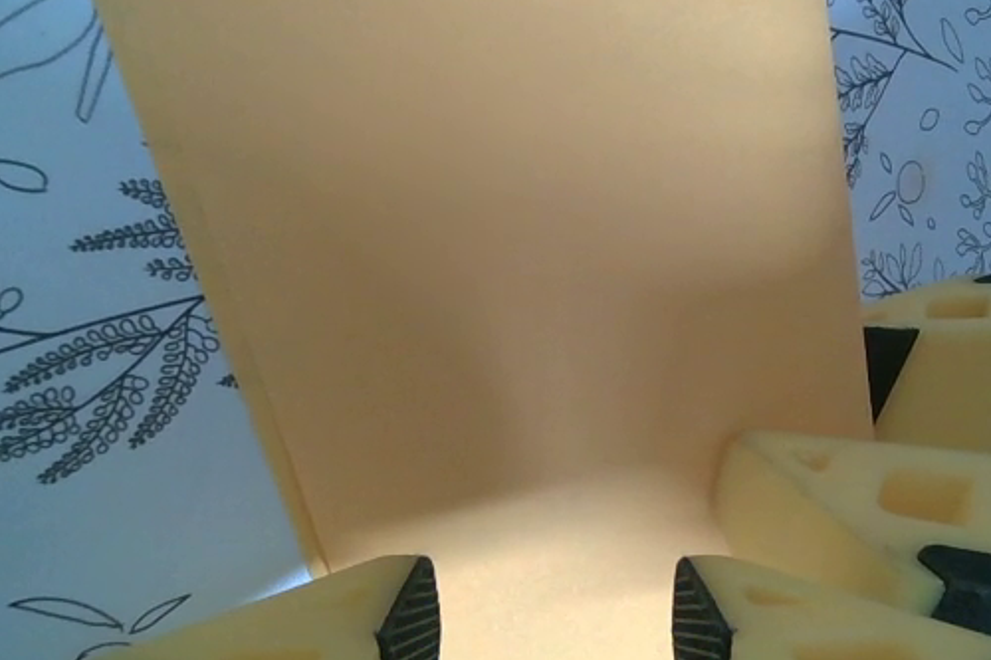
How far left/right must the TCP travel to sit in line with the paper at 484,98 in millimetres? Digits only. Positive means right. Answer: -9
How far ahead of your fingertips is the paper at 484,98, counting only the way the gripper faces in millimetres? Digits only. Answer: 30
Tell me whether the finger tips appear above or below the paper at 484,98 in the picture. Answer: below
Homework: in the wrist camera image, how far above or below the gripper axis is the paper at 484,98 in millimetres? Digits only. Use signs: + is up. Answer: +53
